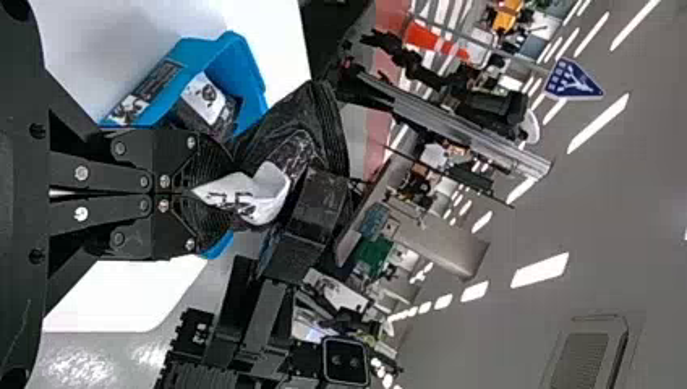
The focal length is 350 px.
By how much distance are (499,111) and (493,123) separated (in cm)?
10.1

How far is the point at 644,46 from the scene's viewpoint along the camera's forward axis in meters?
4.87

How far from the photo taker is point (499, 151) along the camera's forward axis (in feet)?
5.97

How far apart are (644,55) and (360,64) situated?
4886mm

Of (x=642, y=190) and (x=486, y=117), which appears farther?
(x=642, y=190)

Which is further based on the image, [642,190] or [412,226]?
[412,226]

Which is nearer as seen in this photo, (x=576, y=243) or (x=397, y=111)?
(x=397, y=111)

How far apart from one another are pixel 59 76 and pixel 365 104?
178.8 cm

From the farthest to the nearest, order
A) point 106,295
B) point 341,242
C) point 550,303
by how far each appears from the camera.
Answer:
point 550,303, point 341,242, point 106,295

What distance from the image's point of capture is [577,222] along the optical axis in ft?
13.26

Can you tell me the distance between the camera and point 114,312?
540 millimetres

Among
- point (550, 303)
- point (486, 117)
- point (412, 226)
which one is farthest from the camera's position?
point (412, 226)

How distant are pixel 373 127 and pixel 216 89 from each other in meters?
4.42

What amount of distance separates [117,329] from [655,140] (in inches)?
176.99

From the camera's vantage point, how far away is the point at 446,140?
204.8 centimetres

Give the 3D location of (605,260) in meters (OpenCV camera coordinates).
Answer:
(2.390, 0.614, 3.177)

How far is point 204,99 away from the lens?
1.407 feet

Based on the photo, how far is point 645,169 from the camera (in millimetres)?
3295

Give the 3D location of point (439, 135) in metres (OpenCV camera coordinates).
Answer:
(0.581, -0.351, 2.123)

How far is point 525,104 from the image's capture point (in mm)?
1651

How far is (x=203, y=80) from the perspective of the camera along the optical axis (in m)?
0.42

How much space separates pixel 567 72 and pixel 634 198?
133.3 cm

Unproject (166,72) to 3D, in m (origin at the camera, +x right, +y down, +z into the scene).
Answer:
(-0.193, -0.132, 0.378)
